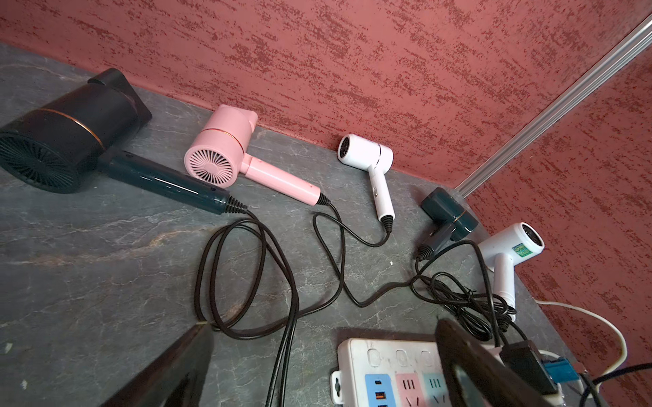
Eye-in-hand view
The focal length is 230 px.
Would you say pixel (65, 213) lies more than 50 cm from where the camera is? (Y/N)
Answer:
N.
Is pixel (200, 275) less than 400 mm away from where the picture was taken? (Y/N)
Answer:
Y.
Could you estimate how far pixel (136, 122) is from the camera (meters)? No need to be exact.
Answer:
Somewhere near 0.30 m.
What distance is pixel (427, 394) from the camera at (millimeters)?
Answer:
I'd estimate 259 mm.
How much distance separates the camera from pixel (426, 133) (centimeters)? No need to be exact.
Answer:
The depth is 61 cm.
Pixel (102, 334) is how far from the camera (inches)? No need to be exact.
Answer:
Roughly 8 in.
